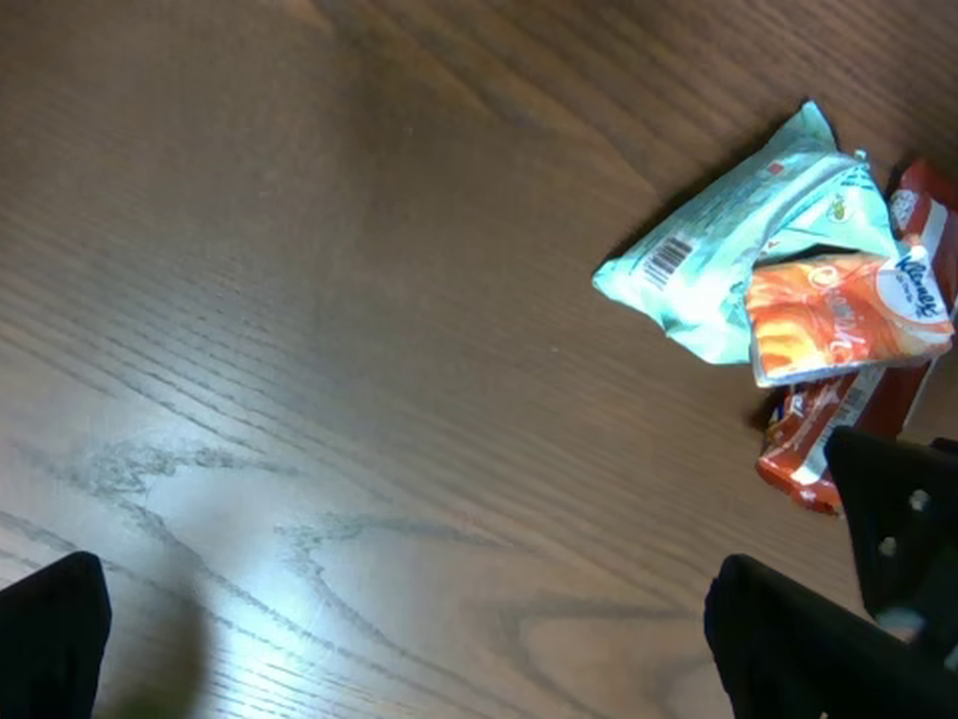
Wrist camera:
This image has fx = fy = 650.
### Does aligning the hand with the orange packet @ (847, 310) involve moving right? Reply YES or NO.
YES

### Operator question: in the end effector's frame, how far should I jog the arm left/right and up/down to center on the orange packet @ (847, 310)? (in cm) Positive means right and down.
18.6, 2.8

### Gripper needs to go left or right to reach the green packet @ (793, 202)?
right

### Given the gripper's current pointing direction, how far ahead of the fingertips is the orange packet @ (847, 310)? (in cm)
18.3

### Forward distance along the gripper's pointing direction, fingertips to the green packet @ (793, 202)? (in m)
0.193

